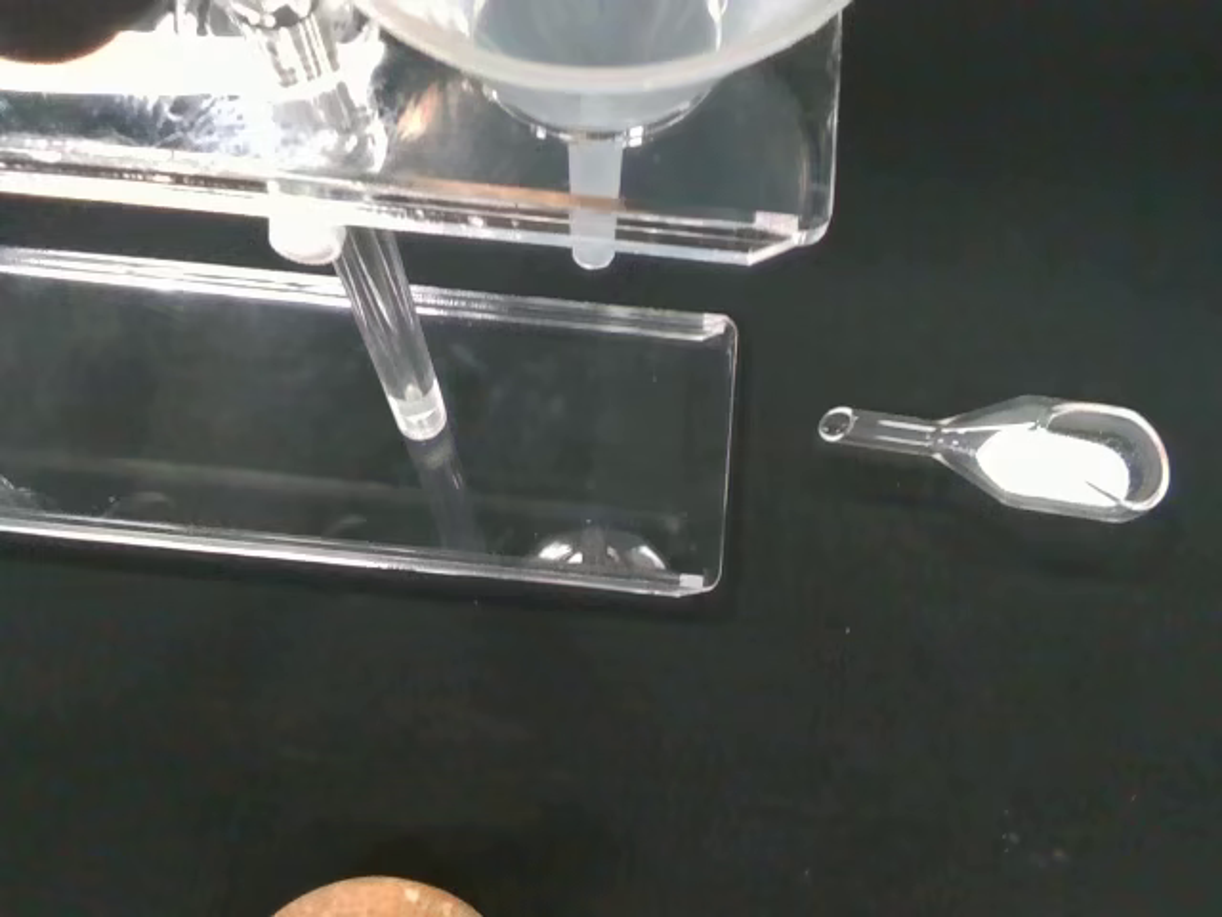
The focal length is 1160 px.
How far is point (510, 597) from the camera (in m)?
0.35
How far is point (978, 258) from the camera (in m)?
0.40
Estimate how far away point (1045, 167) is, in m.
0.42
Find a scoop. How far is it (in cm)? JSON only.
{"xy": [1033, 453], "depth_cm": 36.8}
